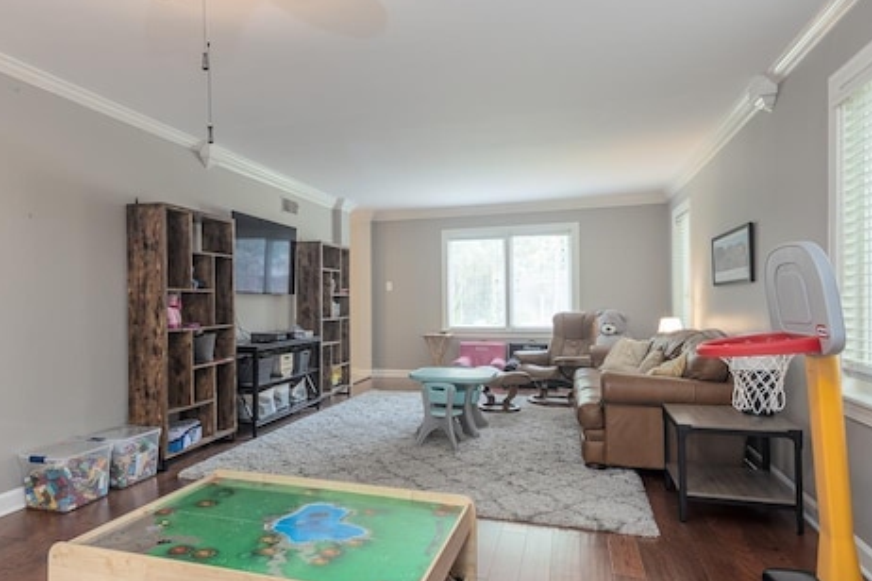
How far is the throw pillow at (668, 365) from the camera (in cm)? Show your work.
Endpoints: (649, 373), (687, 357)
Physical span ~ 26.5 cm
Span in the image = sqrt((687 - 649)**2 + (373 - 357)**2) = 41 px
Focal length ~ 600 px
Depth = focal length * physical span / span in the image = 600 * 26.5 / 41 = 387.8 cm
